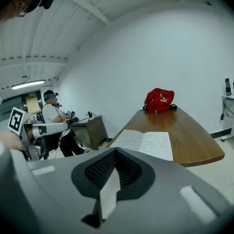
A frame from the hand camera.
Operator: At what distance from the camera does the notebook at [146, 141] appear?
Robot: That's 36.2 cm.
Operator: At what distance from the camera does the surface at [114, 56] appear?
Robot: That's 101.8 cm.
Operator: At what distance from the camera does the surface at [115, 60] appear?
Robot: That's 104.2 cm.
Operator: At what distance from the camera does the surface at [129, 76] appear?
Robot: That's 104.3 cm.
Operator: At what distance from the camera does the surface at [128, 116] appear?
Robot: That's 130.5 cm.
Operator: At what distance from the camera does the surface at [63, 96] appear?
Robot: That's 239.3 cm.
